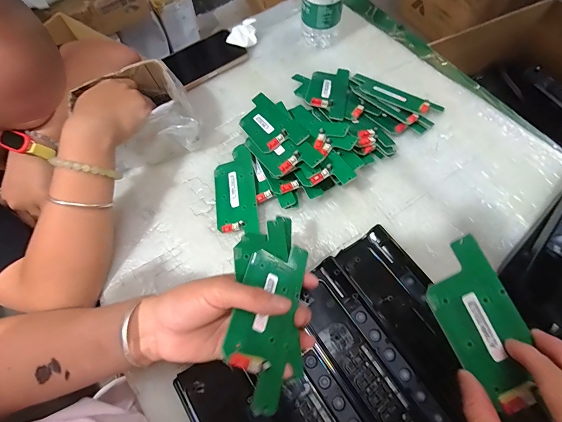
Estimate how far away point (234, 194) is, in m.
0.389
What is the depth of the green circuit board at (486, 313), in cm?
22.7
